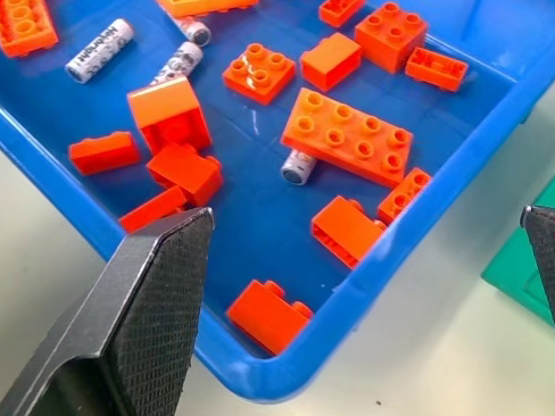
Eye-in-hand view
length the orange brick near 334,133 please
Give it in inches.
2.4 inches.
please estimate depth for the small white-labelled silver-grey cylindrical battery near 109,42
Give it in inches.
10.4 inches.
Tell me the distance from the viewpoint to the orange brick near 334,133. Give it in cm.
21.8 centimetres.
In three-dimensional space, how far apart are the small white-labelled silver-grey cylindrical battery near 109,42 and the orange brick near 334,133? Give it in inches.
6.0 inches.
